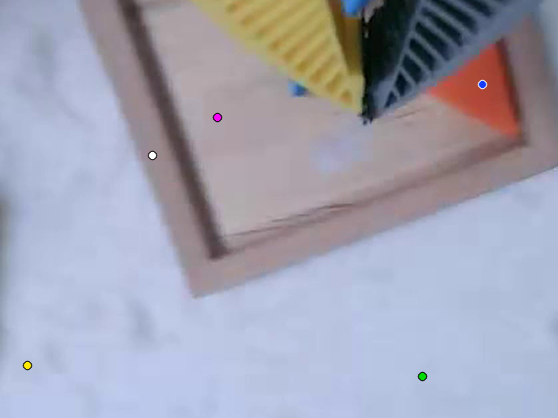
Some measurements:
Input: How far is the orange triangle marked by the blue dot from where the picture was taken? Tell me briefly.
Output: Roughly 202 mm.
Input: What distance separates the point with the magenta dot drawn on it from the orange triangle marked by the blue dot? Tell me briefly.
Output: Estimated: 93 mm.
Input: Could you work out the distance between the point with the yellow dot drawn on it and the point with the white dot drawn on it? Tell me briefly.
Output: 93 mm or so.
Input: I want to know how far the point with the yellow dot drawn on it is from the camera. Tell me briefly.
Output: The point with the yellow dot drawn on it sits about 231 mm away.
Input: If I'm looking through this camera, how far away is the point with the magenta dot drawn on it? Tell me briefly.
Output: It's about 212 mm away.
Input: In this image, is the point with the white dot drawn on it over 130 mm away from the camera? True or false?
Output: true
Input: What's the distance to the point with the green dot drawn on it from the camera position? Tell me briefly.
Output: Close to 225 mm.
